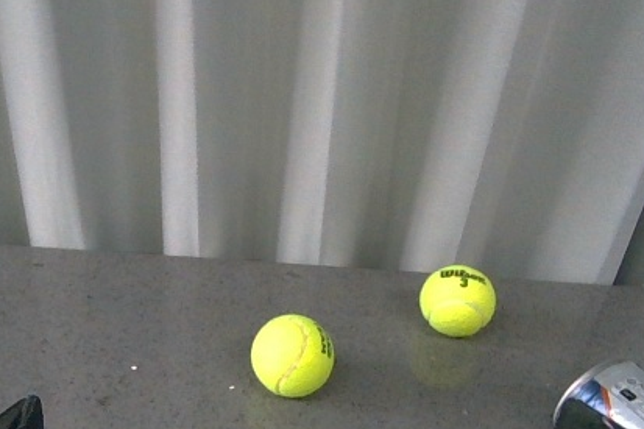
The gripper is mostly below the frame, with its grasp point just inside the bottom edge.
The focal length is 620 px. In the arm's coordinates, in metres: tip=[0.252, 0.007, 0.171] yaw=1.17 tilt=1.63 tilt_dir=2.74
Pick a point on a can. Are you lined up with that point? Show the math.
Can: pixel (619, 392)
Spot straight below the gripper: below the image
Offset right in the image ≈ 0.224 m
Offset up in the image ≈ 0.219 m
Image right, in the arm's axes = (cos(yaw), sin(yaw)) = (cos(1.17), sin(1.17)) = (0.390, 0.921)
Image up, in the arm's axes = (-sin(yaw), cos(yaw)) = (-0.921, 0.390)
Move = offset right * image right + offset up * image up = 0.224 * (0.390, 0.921) + 0.219 * (-0.921, 0.390) = (-0.114, 0.292) m
Target = tip + move = (0.252, 0.007) + (-0.114, 0.292) = (0.138, 0.299) m
Length of the move = sqrt((-0.114)^2 + 0.292^2) = 0.313 m
Lined up (within 0.02 m)? 0.313 >= 0.02, so no
